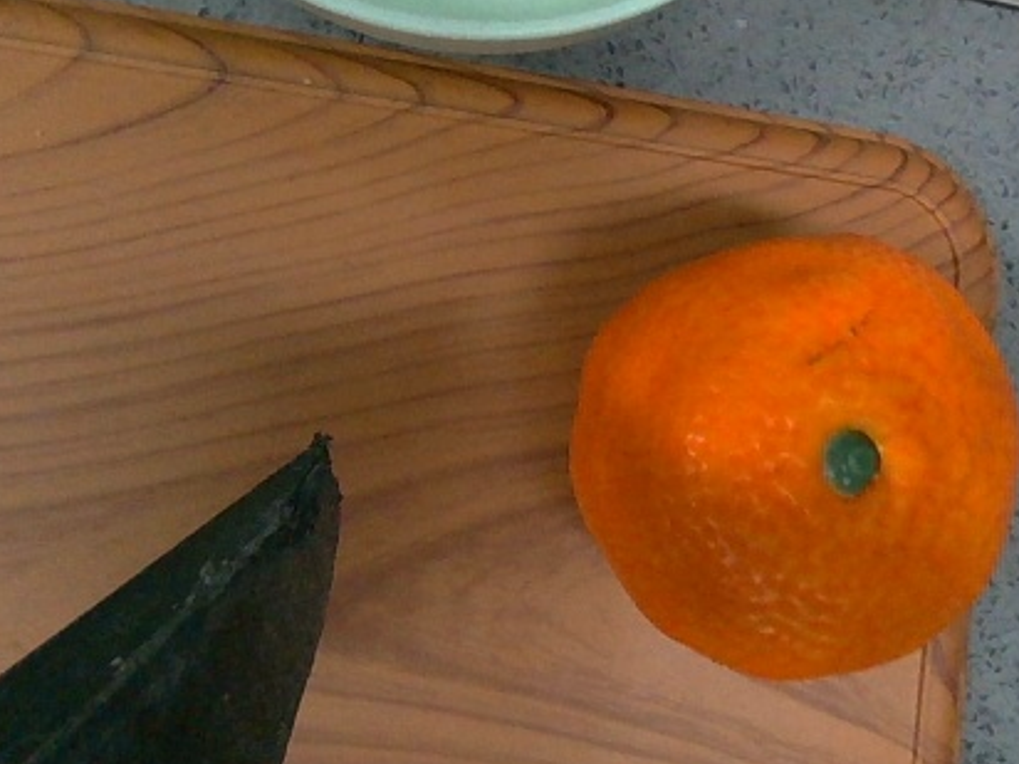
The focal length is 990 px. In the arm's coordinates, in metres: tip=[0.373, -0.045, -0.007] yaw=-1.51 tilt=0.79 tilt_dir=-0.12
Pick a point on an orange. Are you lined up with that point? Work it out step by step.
Orange: pixel (797, 453)
Spot straight below the gripper: (675, 508)
Error right in the image ≈ 0.017 m
Error up in the image ≈ 0.008 m
Image right, in the arm's axes = (cos(yaw), sin(yaw)) = (cos(-1.51), sin(-1.51)) = (0.061, -0.998)
Image up, in the arm's axes = (-sin(yaw), cos(yaw)) = (0.998, 0.061)
Move = error right · image right + error up · image up = 0.017 · (0.061, -0.998) + 0.008 · (0.998, 0.061) = (0.009, -0.016) m
Goal = tip + move = (0.373, -0.045) + (0.009, -0.016) = (0.382, -0.061) m
Distance to move = √(0.009² + (-0.016)²) = 0.018 m
Lined up (within 0.02 m)? 0.018 < 0.02, so yes
